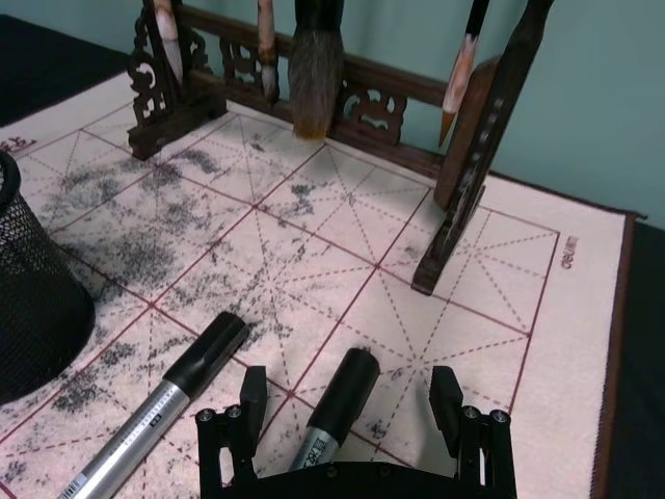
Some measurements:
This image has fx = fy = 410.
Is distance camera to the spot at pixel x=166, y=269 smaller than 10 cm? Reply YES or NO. NO
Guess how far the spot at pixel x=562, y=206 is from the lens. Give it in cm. 31.0 cm
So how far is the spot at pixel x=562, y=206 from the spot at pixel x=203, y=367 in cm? 27.9 cm
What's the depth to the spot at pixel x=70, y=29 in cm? 48.8 cm
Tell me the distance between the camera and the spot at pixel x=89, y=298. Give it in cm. 23.3 cm
